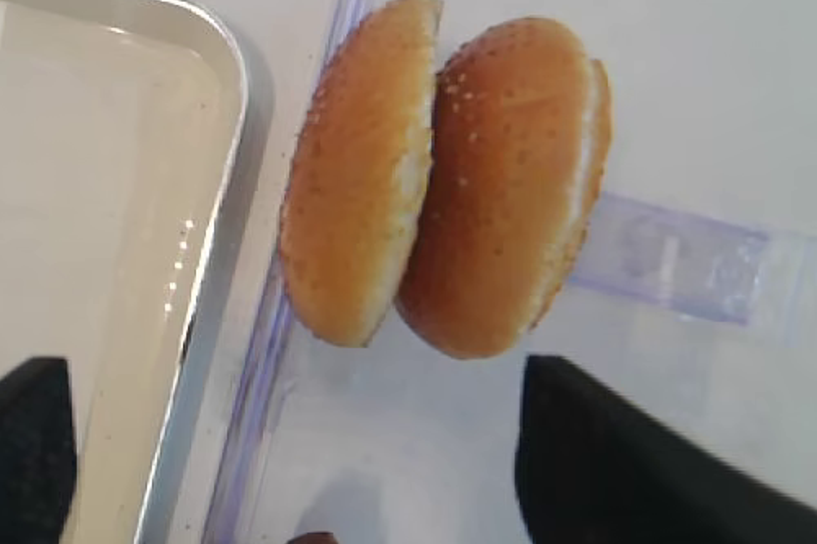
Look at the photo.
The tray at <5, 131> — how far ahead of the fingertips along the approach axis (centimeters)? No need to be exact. 16
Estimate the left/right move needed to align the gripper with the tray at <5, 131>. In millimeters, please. 97 to the left
